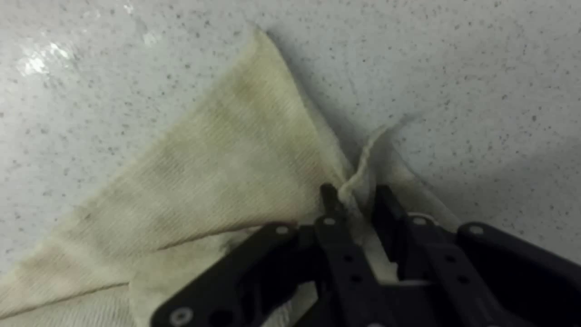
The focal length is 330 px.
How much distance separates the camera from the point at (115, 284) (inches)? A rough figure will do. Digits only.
7
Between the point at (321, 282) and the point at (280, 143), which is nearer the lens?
point at (321, 282)
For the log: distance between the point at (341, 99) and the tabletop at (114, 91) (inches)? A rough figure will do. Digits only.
4
